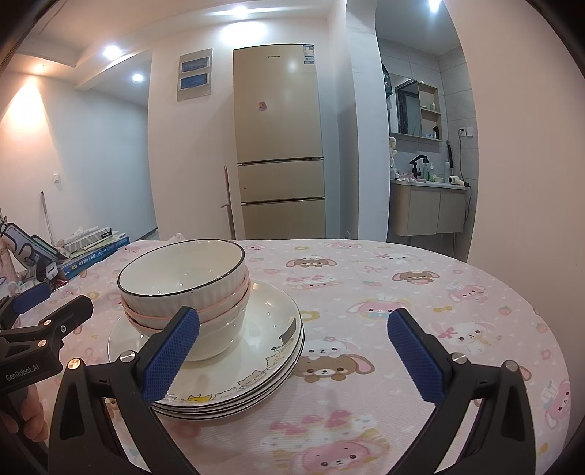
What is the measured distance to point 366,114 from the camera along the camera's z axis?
127.6 cm

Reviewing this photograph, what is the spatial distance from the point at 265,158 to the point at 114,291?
115.1 centimetres

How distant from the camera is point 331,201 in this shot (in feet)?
6.340

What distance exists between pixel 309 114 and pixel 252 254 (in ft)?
3.563

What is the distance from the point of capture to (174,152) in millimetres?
1656

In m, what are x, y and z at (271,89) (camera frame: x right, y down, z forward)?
(-0.122, -0.943, 1.135)

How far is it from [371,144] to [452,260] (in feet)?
3.893

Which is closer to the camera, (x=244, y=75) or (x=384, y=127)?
(x=244, y=75)

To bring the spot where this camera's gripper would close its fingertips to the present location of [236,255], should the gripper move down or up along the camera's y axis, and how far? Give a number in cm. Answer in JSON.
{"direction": "up", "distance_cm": 2.6}

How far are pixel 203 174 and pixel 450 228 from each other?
2.174 m

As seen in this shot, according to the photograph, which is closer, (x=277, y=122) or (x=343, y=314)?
(x=343, y=314)

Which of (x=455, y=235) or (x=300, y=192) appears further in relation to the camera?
(x=455, y=235)

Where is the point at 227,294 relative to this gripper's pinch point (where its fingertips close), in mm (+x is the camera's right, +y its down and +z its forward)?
(-46, -1, 24)

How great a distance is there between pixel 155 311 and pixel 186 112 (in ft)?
6.648

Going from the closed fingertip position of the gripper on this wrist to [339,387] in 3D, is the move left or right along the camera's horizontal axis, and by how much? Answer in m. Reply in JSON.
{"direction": "right", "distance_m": 0.044}

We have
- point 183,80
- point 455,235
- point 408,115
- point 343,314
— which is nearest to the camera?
point 343,314

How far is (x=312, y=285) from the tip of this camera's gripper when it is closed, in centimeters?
24.0

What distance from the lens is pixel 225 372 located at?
0.574ft

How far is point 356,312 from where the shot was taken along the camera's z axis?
28.8cm

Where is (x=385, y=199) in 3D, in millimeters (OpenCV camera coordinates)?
(670, -318, 1478)

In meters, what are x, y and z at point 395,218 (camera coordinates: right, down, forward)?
(0.809, -0.200, 1.613)

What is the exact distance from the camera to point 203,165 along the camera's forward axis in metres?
1.713

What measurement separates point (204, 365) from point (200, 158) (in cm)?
185.8

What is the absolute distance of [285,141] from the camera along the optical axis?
4.112 feet

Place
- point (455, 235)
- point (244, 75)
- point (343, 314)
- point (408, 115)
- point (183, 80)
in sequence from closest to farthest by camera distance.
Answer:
point (343, 314)
point (244, 75)
point (183, 80)
point (408, 115)
point (455, 235)

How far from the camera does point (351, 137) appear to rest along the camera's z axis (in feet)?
4.780

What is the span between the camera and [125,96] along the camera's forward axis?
2185 millimetres
